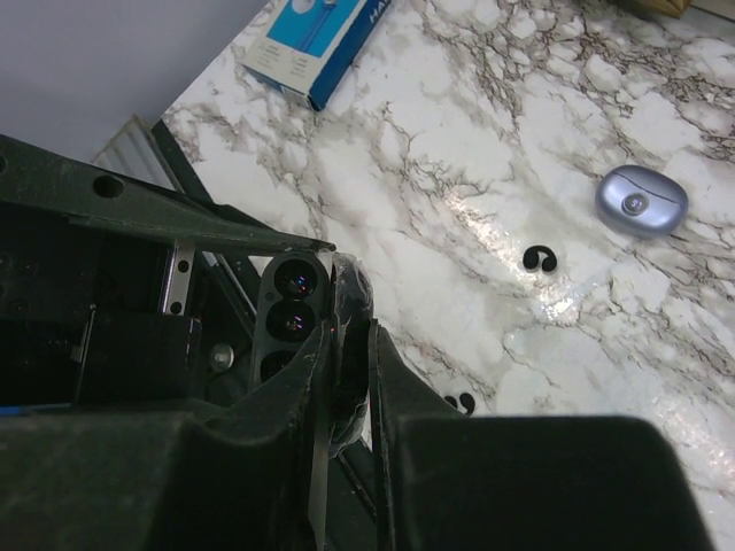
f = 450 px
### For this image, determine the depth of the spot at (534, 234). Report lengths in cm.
The spot at (534, 234) sits about 38cm away.

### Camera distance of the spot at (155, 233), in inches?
About 6in from the camera.

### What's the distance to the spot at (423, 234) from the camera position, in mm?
It's 420mm away.

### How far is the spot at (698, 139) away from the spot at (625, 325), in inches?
Roughly 6in in a straight line.

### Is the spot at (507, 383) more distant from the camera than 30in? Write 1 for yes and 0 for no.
0

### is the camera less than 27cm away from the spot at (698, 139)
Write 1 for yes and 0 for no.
0

